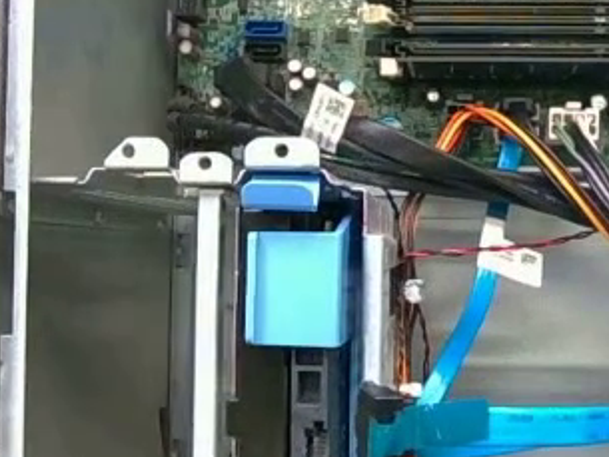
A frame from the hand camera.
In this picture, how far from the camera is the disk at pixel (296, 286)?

approx. 18.5 cm

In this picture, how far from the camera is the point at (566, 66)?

approx. 28.7 cm

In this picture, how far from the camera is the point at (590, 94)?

approx. 30.4 cm

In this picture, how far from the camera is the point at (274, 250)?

approx. 18.6 cm

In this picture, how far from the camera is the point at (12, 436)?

approx. 18.6 cm

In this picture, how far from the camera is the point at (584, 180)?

approx. 26.4 cm

